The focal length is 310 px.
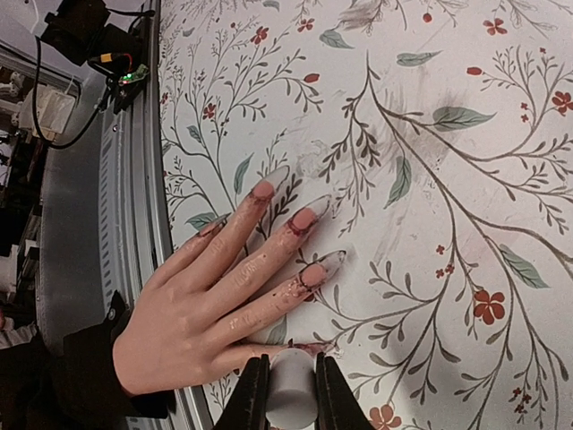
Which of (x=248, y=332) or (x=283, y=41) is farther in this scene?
(x=283, y=41)

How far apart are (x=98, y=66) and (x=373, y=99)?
1.239 feet

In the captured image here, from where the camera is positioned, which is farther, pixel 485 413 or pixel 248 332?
pixel 248 332

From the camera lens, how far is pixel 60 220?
17.26 inches

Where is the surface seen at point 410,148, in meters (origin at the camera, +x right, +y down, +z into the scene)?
(0.061, -0.032, 0.140)

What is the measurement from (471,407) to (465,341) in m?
0.032

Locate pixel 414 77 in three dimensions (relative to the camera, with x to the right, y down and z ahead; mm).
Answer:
(68, -73, 145)

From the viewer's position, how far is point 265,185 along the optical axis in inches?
6.51

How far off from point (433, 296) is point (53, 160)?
803mm

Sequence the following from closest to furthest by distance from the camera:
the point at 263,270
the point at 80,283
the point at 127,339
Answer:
the point at 263,270 < the point at 127,339 < the point at 80,283

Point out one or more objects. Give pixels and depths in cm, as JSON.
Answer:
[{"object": "white cap", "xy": [292, 394], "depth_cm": 7.2}, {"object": "metal rail", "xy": [134, 197], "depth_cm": 27.9}]

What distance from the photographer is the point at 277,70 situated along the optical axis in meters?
0.202

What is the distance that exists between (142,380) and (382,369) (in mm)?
156

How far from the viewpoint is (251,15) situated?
0.785 feet

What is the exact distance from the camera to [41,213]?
0.563 meters

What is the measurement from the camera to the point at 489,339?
0.336 ft

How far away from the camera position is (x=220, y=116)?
0.743 feet

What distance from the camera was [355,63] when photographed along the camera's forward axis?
0.167m
